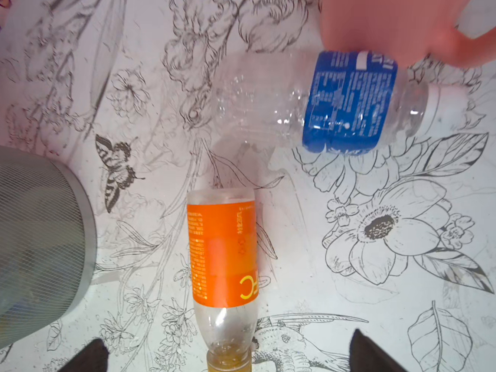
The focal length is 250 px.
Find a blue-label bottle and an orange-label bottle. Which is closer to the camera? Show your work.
Blue-label bottle: at (347, 101), depth: about 15.9 cm
Orange-label bottle: at (222, 255), depth: about 19.2 cm
Depths: 15.9 < 19.2
Closer: blue-label bottle
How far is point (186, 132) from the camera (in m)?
0.268
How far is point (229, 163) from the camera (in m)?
0.251
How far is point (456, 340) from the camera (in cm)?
18.8
